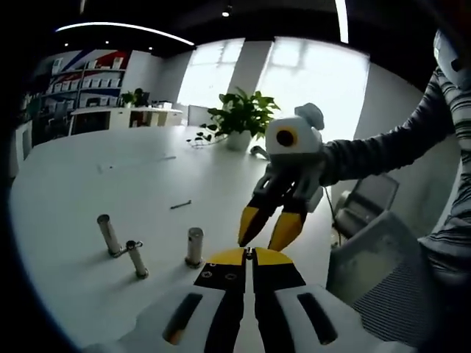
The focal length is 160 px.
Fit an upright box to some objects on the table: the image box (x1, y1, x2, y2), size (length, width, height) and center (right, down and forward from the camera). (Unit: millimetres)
1. metal cylinder: [126, 240, 149, 279]; [19, 12, 65]; [-120, 104, 141] mm
2. metal cylinder: [185, 227, 204, 268]; [23, 16, 66]; [-56, 100, 189] mm

